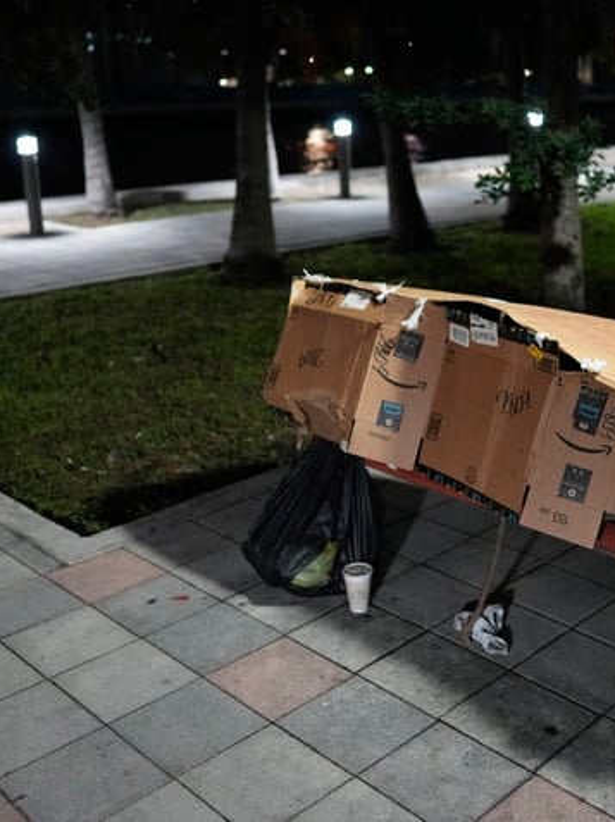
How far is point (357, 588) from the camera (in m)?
5.074
